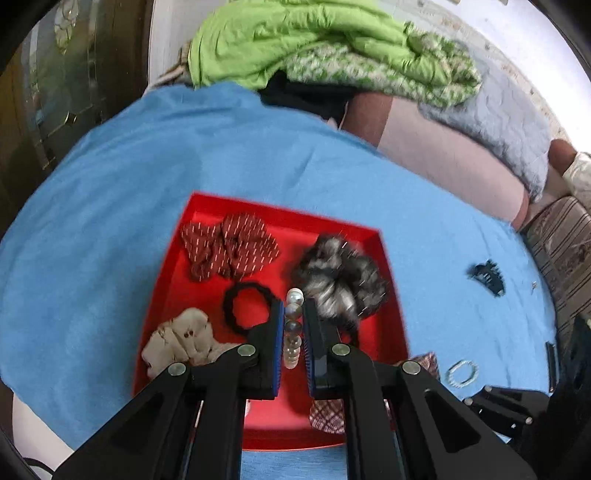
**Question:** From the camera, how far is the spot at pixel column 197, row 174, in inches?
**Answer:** 11.3 in.

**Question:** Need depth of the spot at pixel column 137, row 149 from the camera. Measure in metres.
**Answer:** 0.287 m.

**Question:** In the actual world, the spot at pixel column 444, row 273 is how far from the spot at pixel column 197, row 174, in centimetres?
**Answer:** 41.4 cm.

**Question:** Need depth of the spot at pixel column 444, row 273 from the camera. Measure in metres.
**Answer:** 0.317 m.

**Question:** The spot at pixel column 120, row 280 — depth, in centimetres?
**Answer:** 17.8 cm.

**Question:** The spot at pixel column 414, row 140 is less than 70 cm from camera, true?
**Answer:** Yes.

